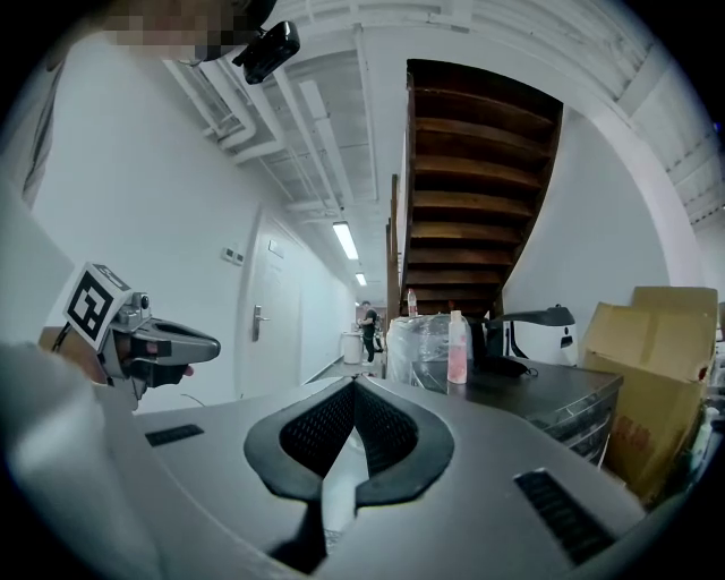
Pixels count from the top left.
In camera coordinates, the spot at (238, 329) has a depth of 1216 mm.
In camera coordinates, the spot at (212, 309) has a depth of 972 mm.
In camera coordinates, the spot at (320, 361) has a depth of 2894 mm.
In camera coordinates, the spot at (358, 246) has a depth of 3208 mm.
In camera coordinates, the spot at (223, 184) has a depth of 960 mm.
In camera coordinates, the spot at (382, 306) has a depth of 4514 mm.
